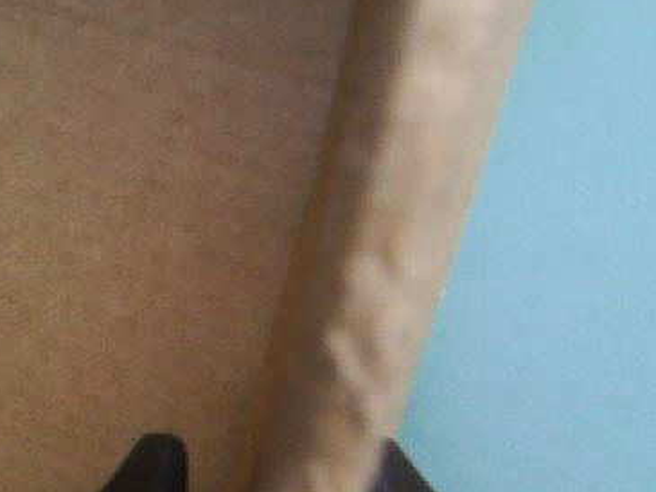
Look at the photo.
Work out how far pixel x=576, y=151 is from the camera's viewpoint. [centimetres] Maybe 35.9 cm.
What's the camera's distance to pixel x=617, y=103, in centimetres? Maybe 36.6 cm.
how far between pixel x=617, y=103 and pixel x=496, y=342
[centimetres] Straight line: 11.0 cm.
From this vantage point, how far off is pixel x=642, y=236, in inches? Around 13.7 in.
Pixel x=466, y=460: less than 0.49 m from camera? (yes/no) Yes.
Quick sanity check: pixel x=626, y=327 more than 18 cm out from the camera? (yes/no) Yes.
